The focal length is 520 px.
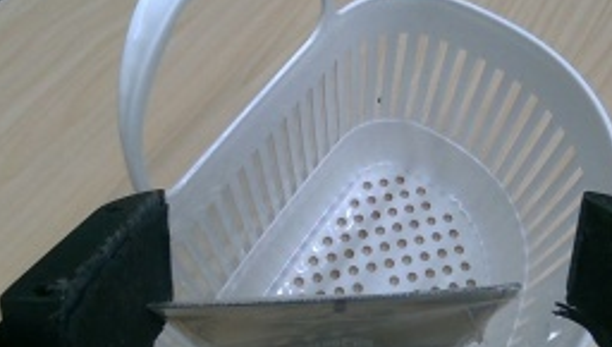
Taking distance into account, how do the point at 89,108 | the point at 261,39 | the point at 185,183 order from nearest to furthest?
the point at 185,183 → the point at 89,108 → the point at 261,39

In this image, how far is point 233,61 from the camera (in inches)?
12.31

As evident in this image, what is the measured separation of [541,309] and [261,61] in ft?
0.683

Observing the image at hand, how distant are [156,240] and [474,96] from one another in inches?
6.09

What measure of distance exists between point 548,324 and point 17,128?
0.280 metres

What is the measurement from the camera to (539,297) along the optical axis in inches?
7.27

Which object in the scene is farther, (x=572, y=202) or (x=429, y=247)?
(x=429, y=247)

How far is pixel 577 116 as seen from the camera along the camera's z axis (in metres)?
0.167

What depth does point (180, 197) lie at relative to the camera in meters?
0.152

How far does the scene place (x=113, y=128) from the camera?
0.951 feet

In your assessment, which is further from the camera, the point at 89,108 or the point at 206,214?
the point at 89,108

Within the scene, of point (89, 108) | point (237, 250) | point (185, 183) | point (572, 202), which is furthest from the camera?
point (89, 108)

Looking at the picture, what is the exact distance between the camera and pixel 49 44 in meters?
0.325

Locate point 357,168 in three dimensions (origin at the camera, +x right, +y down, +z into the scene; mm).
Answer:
(26, -2, 259)

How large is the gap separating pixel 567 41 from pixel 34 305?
32.7cm

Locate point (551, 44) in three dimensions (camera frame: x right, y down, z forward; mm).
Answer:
(149, -78, 310)

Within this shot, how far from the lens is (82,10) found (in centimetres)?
34.1

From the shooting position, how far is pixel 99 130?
0.289 metres

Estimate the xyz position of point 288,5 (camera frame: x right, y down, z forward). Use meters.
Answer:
(-0.011, -0.107, 0.336)

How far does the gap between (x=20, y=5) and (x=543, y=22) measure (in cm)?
33.5

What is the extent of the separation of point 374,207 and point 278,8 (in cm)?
15.5

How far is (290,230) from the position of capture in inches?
9.17

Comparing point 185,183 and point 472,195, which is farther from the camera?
point 472,195
